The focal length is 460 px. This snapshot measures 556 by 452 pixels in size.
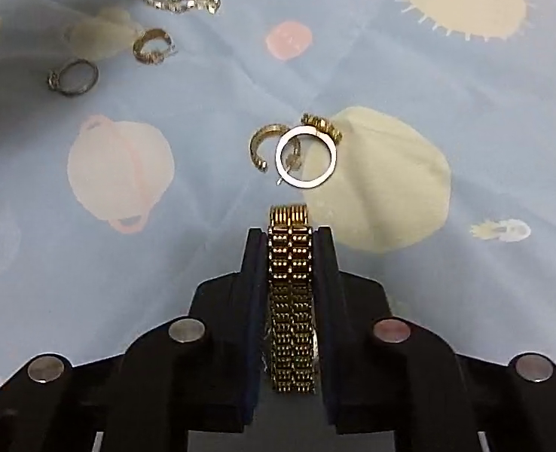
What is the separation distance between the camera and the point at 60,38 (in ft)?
0.64

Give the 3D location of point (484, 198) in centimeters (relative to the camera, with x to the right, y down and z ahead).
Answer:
(6.8, -0.7, 14.3)

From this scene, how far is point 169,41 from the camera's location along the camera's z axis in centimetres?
18.5

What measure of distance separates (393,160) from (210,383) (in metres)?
0.10

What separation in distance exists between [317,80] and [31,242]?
12.5 cm

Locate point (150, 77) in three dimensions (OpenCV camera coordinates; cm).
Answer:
(-5.3, -5.9, 17.8)

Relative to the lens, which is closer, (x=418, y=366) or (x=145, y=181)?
(x=418, y=366)

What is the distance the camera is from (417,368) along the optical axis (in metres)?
0.07

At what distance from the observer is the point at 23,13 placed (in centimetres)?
20.8

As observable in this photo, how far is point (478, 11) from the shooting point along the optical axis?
172 mm

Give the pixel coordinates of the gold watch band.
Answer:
[292, 303]

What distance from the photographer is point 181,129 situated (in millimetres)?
167

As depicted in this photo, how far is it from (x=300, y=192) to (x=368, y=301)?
0.07 meters

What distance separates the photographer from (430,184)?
147mm

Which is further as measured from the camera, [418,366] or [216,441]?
[216,441]

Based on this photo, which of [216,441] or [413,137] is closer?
[216,441]

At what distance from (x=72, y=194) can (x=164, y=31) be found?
83mm

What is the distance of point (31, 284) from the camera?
0.15 meters
